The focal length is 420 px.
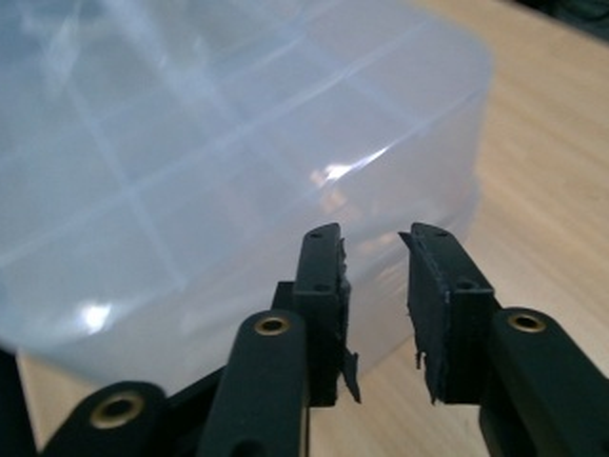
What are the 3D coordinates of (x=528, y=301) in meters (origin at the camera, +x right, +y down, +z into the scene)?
(0.151, 0.050, 0.267)

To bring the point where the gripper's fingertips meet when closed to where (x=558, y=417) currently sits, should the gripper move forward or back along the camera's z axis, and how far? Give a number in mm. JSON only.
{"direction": "back", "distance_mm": 64}

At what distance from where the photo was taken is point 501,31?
44.5 cm

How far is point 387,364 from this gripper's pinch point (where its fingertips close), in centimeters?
17.4

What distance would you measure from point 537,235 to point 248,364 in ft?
0.971

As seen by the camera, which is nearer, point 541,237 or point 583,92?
point 541,237

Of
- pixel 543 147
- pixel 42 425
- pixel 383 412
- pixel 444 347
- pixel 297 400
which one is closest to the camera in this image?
pixel 297 400

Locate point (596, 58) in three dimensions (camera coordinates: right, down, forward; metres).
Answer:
(0.297, -0.174, 0.393)

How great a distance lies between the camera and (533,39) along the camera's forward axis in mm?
426

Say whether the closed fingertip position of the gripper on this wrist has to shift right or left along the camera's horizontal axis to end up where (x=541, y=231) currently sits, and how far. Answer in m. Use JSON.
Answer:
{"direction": "right", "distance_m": 0.159}

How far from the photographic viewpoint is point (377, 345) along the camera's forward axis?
25.6 centimetres

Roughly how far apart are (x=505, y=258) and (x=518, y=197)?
60 mm

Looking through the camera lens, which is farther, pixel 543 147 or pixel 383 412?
pixel 543 147

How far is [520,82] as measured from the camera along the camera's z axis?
0.391m

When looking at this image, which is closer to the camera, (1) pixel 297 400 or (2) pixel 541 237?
(1) pixel 297 400

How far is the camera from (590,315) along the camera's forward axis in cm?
25.3

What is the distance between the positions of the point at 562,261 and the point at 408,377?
140mm

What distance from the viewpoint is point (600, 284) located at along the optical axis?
0.264 m

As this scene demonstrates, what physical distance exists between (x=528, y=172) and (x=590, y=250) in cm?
8.2

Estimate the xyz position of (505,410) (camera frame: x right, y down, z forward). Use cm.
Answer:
(3.3, 3.0, 6.5)

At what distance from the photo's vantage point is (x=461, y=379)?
7.5cm

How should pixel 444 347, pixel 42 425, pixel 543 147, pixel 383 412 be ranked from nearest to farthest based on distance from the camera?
pixel 444 347
pixel 383 412
pixel 42 425
pixel 543 147

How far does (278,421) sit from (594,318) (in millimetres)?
280

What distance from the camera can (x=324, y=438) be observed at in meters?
0.244

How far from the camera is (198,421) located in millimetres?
65

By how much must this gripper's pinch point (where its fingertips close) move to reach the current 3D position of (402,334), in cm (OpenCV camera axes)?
(4.4, 6.2, 15.1)
